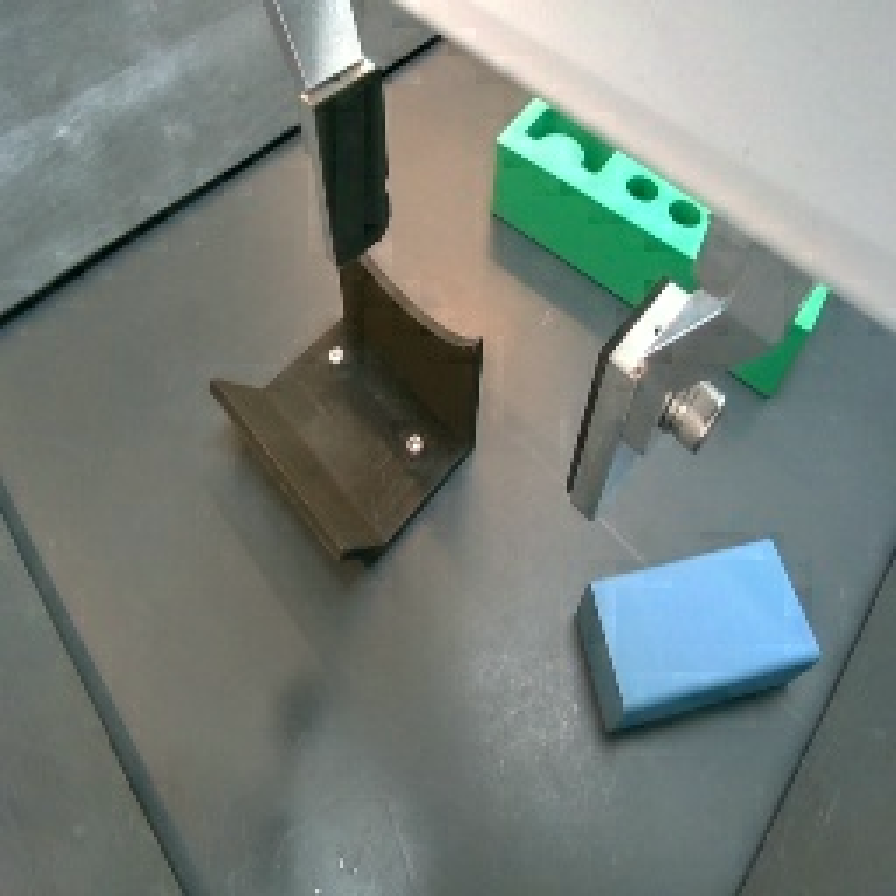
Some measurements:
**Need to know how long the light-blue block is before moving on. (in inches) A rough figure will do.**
4 inches

